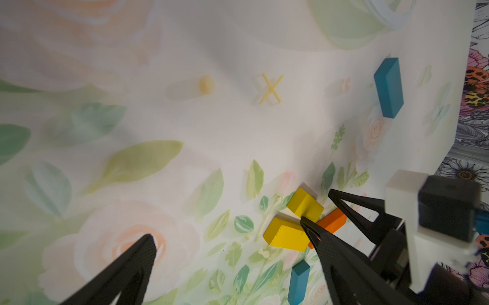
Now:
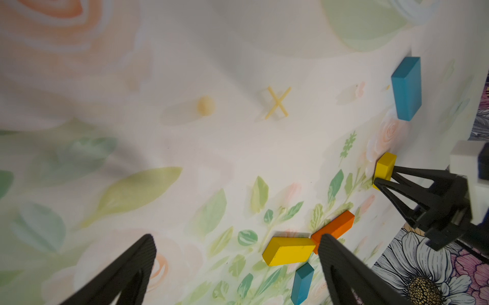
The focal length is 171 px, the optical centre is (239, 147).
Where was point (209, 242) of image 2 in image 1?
[206, 225]
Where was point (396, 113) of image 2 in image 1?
[381, 110]
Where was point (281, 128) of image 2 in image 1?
[275, 114]
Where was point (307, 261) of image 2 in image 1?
[303, 258]
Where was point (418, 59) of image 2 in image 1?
[396, 60]
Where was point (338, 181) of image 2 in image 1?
[330, 174]
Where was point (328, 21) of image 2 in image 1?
[314, 19]
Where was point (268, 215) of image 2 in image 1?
[263, 202]
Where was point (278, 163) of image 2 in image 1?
[272, 148]
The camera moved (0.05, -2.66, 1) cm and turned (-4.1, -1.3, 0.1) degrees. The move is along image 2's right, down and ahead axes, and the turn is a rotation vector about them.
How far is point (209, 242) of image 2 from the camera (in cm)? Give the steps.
Match in image 1: (206, 225)
Lens distortion: small, but non-square pixels can throw off triangulation
Estimated depth ≈ 16.7 cm
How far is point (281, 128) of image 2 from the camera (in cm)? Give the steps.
Match in image 1: (275, 114)
Lens distortion: small
Without the rotation = (275, 114) rotated by (4.1, 1.3, -0.1) degrees = (280, 101)
Disparity in y = 101 − 128 = -27 px
Pixels from centre = 101 − 147 = -46 px
Depth = (focal length × move down − pixels from centre × move ahead) / disparity = (171 × (-2.66) − (-46) × 1) / (-27) = (-454.86 − (-46)) / (-27) = -408.86 / (-27) = 15.1 cm
